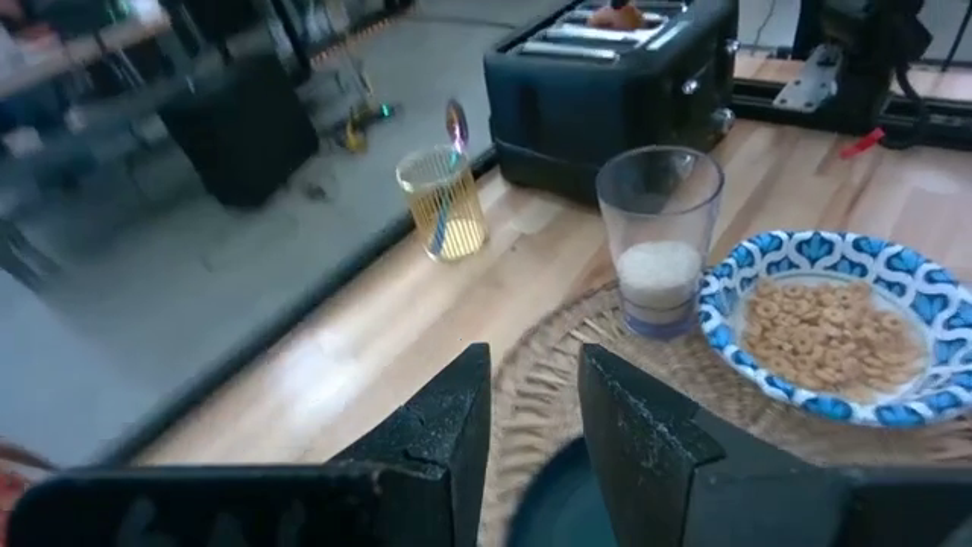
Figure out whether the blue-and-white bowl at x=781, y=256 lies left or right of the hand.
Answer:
Right
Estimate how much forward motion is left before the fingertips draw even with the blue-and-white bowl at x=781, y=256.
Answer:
306mm
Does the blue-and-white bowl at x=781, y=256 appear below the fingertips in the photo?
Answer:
No
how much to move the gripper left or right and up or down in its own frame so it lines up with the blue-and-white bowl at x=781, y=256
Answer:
Right 239mm, then down 70mm
